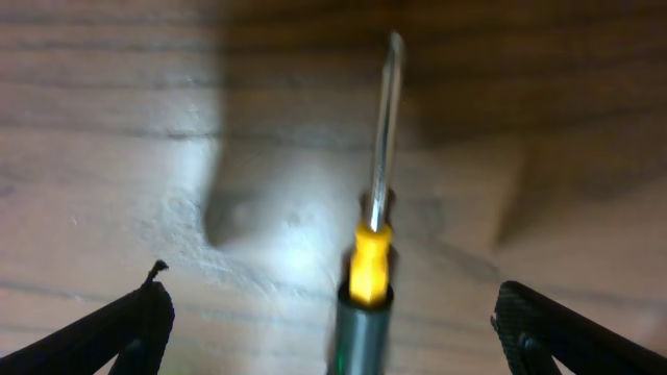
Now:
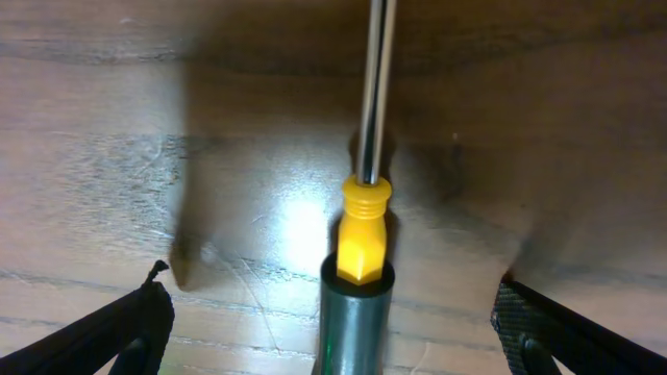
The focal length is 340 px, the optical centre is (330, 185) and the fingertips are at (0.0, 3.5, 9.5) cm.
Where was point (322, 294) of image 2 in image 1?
[337, 311]
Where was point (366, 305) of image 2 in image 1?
[373, 319]
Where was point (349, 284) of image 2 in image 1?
[360, 304]
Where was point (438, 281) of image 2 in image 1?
[428, 300]
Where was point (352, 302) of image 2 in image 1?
[362, 317]
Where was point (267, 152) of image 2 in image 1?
[292, 201]
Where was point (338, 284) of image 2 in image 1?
[351, 303]
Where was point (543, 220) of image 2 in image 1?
[509, 252]
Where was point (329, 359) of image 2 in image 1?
[343, 362]
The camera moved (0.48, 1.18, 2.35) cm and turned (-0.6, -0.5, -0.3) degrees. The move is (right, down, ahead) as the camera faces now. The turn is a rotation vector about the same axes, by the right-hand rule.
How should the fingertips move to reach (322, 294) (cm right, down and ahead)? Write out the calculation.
In image 1: (337, 311)
Lens distortion: small
With the camera's turn undone = (337, 311) rotated by (0.6, 0.5, 0.3) degrees = (339, 307)
Parallax in x = 339 − 322 = 17 px
Pixels from centre = 339 − 330 = 9 px
Depth = (focal length × move right − pixels from centre × move ahead) / parallax = (340 × 0.48 − 9 × 2.35) / 17 = (163.2 − 21.15) / 17 = 142.05 / 17 = 8.4 cm
Right of the camera = (x − centre x) × depth / focal length = (322 − 330) × 8.4 / 340 = -0.2 cm
Down from the camera = (y − centre y) × depth / focal length = (294 − 185) × 8.4 / 340 = 2.7 cm
Offset = (right, down, depth) − fingertips = (-0.2, 2.7, 8.4) − (0.0, 3.5, 9.5) = (-0.2, -0.8, -1.1) cm
If I closed now, would that point be between the fingertips? maybe
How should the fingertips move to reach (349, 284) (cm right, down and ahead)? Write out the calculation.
In image 1: (360, 304)
Lens distortion: small
With the camera's turn undone = (360, 304) rotated by (0.6, 0.5, 0.3) degrees = (362, 300)
Parallax in y = 300 − 284 = 16 px
Pixels from centre = 300 − 185 = 115 px
Depth = (focal length × move down − pixels from centre × move ahead) / parallax = (340 × 1.18 − 115 × 2.35) / 16 = (401.2 − 270.25) / 16 = 130.95 / 16 = 8.2 cm
Right of the camera = (x − centre x) × depth / focal length = (349 − 330) × 8.2 / 340 = 0.5 cm
Down from the camera = (y − centre y) × depth / focal length = (284 − 185) × 8.2 / 340 = 2.4 cm
Offset = (right, down, depth) − fingertips = (0.5, 2.4, 8.2) − (0.0, 3.5, 9.5) = (0.5, -1.1, -1.3) cm
If I closed now, would that point be between the fingertips? maybe
